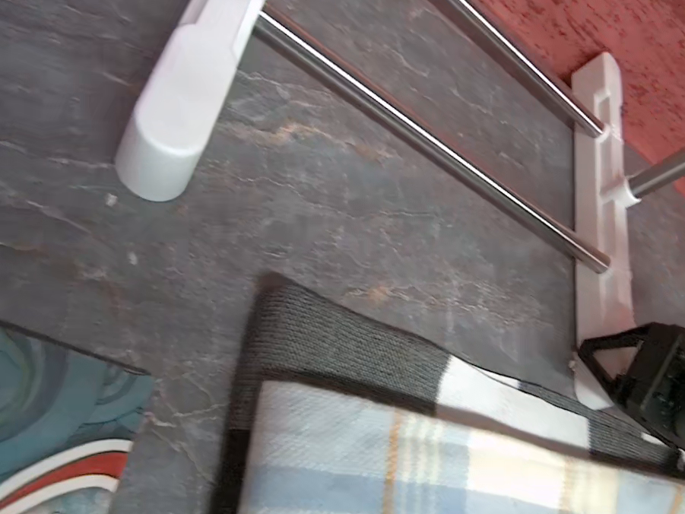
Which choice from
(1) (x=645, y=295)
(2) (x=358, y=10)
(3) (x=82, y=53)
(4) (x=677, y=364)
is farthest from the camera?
(1) (x=645, y=295)

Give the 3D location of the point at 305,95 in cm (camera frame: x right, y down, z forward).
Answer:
(-2.1, -10.0, 36.2)

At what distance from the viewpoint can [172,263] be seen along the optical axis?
0.908 ft

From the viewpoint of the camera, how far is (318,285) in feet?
1.04

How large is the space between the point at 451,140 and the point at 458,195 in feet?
0.16

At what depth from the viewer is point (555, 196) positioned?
0.49m

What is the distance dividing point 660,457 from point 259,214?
0.41 metres

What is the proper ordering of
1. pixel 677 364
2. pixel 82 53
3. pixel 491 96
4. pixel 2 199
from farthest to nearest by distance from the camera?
pixel 491 96
pixel 677 364
pixel 82 53
pixel 2 199

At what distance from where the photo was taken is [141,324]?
259 millimetres

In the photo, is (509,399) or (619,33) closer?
(509,399)

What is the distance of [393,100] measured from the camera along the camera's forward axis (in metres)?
0.40

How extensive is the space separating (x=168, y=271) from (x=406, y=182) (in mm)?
183

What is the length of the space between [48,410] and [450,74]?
0.38 metres

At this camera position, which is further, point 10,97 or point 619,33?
point 619,33

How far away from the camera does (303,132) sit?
1.147 feet

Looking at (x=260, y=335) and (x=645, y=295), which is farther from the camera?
(x=645, y=295)

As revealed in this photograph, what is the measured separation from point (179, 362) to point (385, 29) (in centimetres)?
30.2

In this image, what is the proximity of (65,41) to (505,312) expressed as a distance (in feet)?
1.05

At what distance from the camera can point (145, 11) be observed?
1.055ft

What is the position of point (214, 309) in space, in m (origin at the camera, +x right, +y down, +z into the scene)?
(-0.063, 0.027, 0.279)

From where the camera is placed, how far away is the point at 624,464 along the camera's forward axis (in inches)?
15.60

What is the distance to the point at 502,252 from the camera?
41.7 centimetres

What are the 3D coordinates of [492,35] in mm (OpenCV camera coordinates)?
(149, -201, 500)
